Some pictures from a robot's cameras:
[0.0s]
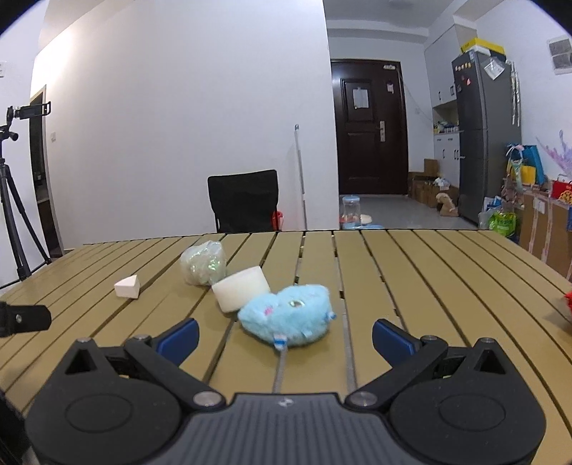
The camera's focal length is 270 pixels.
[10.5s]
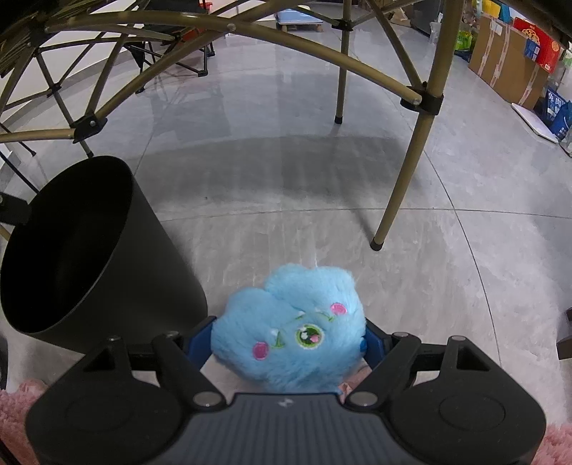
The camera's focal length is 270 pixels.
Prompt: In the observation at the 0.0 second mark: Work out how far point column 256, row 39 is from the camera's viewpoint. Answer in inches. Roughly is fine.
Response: 52 inches.

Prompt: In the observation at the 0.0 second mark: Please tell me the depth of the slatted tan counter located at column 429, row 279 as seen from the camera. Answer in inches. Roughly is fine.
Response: 13 inches.

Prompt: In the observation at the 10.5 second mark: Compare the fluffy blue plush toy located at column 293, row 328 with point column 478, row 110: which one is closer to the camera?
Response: The fluffy blue plush toy located at column 293, row 328.

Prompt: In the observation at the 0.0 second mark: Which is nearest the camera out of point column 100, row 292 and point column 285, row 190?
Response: Point column 100, row 292.

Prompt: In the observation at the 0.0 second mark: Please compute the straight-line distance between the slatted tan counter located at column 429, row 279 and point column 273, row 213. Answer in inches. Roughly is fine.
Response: 40 inches.

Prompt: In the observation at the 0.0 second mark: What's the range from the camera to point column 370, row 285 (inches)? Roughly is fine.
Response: 13 inches.

